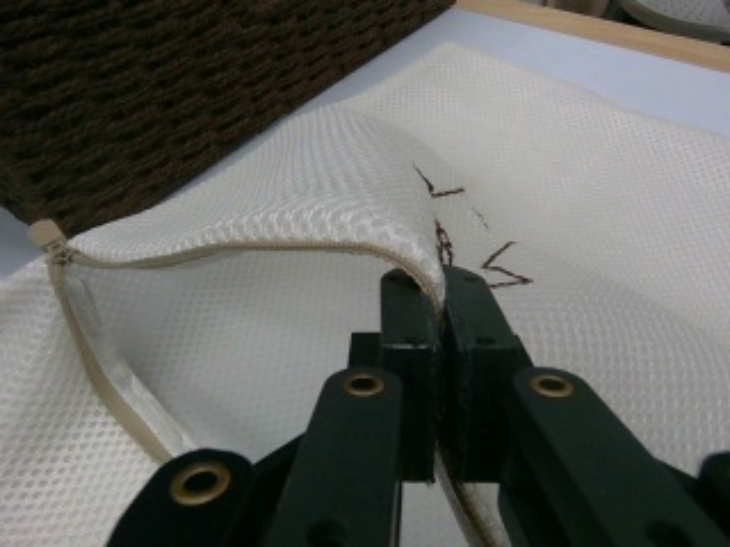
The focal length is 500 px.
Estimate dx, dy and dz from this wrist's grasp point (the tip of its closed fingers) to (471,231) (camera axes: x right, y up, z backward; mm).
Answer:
(38, 27, -127)

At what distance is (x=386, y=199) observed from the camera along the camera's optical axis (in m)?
0.131

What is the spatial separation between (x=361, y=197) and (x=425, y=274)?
0.039 m

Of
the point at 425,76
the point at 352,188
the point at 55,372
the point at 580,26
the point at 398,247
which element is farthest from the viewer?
the point at 580,26

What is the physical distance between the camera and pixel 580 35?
37.5cm

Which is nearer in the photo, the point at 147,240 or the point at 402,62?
the point at 147,240

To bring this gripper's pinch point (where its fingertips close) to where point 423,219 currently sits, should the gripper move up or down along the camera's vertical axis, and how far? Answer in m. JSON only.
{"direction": "up", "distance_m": 0.020}

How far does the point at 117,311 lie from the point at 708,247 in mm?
259

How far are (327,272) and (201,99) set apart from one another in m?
0.124

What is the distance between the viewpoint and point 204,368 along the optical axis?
7.86 inches

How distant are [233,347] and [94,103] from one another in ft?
0.425

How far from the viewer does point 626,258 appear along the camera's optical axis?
0.221 metres

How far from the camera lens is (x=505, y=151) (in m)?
0.279

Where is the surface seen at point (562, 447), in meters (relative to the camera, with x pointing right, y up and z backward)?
(0.023, -0.020, -0.057)

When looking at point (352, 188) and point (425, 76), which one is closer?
point (352, 188)

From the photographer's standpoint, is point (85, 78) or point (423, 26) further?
point (423, 26)

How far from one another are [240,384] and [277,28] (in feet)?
0.679

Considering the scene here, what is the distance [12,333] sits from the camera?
18.1cm

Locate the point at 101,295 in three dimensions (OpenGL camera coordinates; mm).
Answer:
(-105, -9, -202)

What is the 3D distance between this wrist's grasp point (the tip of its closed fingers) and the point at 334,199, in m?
0.037

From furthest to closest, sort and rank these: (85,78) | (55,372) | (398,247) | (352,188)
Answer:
(85,78)
(55,372)
(352,188)
(398,247)

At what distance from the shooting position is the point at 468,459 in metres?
0.078

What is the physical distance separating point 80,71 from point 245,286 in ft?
0.382

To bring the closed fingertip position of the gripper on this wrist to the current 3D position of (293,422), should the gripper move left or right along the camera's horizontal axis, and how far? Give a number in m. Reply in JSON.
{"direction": "left", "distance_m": 0.040}

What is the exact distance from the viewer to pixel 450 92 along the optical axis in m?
0.319

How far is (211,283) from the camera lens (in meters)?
0.217

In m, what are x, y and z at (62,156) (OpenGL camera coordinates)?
(-0.136, 0.053, -0.229)
